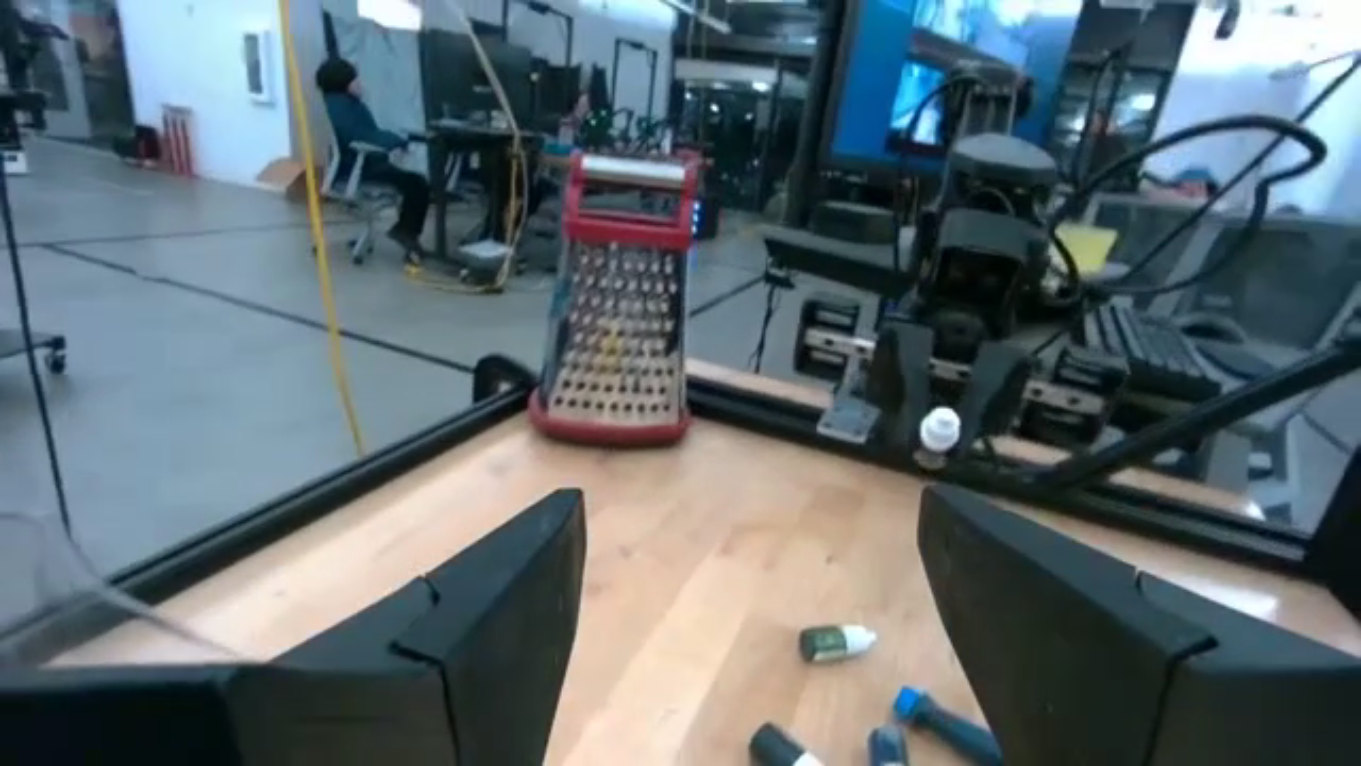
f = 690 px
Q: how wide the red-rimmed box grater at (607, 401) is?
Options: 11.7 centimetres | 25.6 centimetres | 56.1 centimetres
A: 11.7 centimetres
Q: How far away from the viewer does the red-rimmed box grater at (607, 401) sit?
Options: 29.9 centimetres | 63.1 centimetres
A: 63.1 centimetres
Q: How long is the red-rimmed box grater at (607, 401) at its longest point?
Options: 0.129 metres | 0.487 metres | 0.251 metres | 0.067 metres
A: 0.251 metres
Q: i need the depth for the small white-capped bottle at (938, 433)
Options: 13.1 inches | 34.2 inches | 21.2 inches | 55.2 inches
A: 13.1 inches
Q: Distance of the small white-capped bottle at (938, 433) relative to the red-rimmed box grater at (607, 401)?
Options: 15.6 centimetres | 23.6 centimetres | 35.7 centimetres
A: 35.7 centimetres
